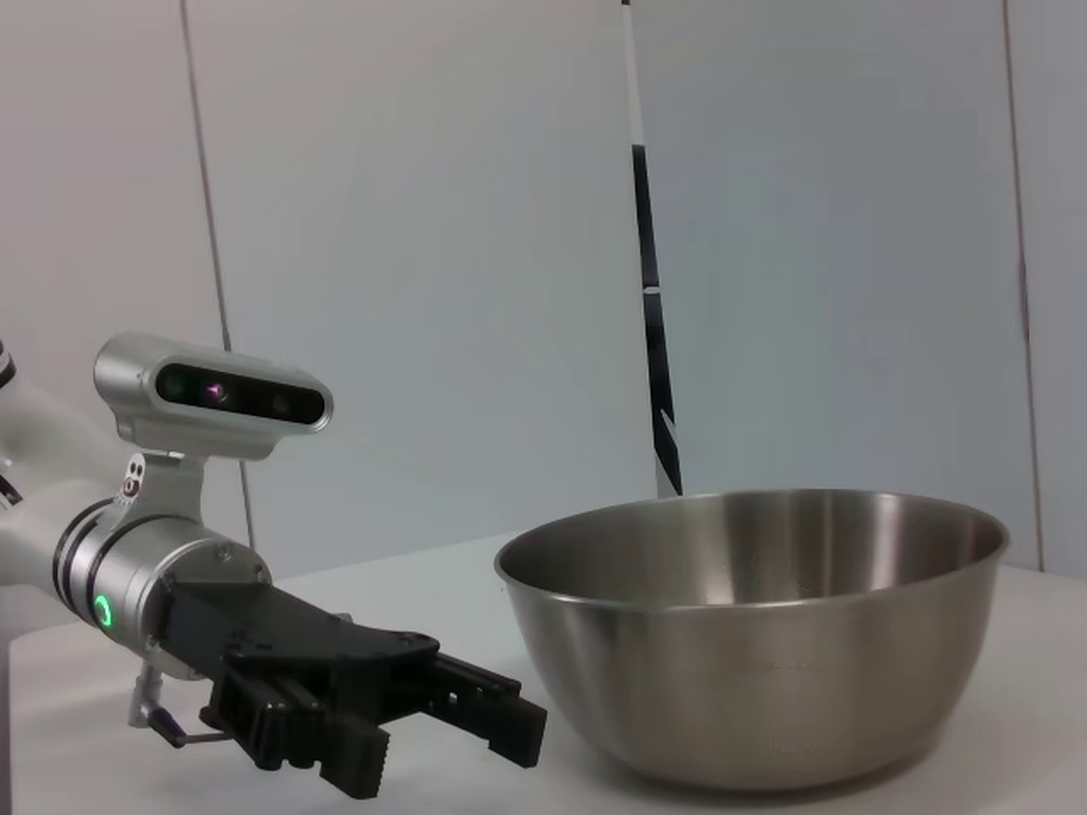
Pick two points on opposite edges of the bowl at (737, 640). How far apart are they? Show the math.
Real size ≈ 18.1 cm
Edges: (525, 640), (982, 640)
Apparent size = 982 - 525 = 457 px
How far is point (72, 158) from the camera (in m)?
0.779
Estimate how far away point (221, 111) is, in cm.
82.3
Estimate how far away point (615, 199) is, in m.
0.994
